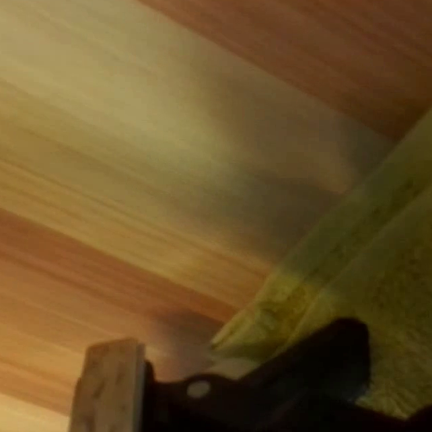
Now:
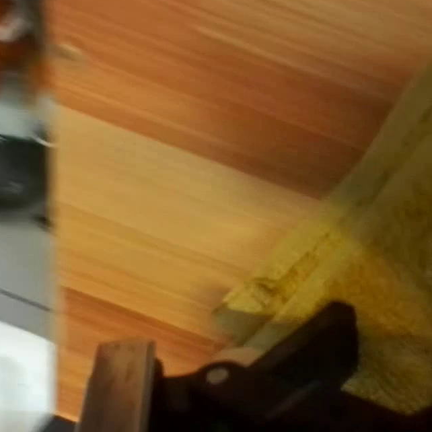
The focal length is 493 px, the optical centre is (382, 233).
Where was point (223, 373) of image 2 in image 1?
on the gripper
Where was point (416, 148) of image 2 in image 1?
moved
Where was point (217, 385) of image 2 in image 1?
on the gripper
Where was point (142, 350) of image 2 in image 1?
on the gripper
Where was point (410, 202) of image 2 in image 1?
moved
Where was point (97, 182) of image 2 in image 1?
out of view
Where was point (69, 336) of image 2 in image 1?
out of view
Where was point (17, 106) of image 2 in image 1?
out of view
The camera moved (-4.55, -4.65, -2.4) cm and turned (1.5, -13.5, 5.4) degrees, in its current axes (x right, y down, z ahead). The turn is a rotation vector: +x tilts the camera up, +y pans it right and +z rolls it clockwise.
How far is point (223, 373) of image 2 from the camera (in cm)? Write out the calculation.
In image 1: it moves with the camera, so can't triangulate
Depth by eye ~ 10.1 cm
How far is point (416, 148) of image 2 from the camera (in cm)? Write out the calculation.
In image 1: it moved, so can't triangulate
Depth by eye ~ 11.7 cm
